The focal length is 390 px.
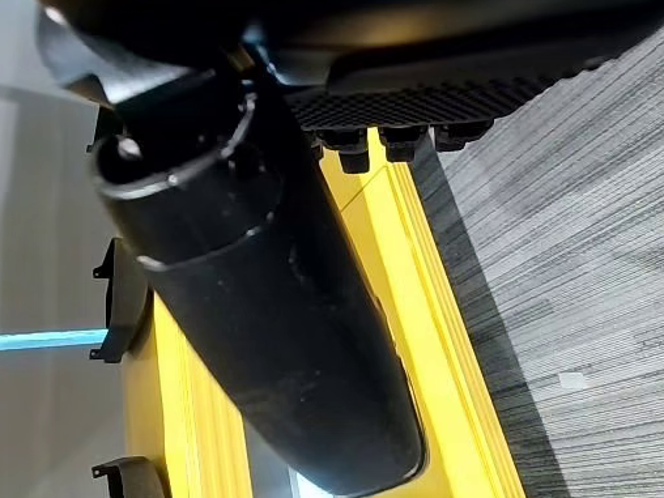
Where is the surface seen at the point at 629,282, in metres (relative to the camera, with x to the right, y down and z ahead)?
(0.504, 0.056, 0.629)

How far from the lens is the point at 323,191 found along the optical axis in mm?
67

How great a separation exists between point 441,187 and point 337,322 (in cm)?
98.1

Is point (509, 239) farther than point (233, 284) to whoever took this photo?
Yes

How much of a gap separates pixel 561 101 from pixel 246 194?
0.880 metres

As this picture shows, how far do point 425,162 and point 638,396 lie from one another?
0.696 m

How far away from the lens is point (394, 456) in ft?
0.291

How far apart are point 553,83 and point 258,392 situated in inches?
2.86

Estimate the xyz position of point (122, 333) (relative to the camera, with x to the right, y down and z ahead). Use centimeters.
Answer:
(-28.3, 11.5, 55.9)

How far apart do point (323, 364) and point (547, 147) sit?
2.800 ft

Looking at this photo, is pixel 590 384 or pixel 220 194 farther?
pixel 590 384

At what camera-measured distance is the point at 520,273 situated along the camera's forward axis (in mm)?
794

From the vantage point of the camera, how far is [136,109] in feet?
0.175

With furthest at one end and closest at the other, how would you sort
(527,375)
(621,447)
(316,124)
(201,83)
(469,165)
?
(469,165) > (527,375) > (621,447) > (316,124) > (201,83)

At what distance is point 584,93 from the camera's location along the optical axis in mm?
715

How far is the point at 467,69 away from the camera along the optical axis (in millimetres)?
54

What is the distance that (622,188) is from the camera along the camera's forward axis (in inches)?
25.57

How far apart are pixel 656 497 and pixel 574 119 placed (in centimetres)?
66.3

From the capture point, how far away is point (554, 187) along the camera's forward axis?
74.8 cm

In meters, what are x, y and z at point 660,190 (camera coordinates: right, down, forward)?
(0.532, -0.096, 0.603)

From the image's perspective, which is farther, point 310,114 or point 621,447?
point 621,447

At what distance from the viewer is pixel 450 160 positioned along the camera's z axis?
38.40 inches

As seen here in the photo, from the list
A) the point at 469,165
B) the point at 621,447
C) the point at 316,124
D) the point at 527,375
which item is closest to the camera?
the point at 316,124
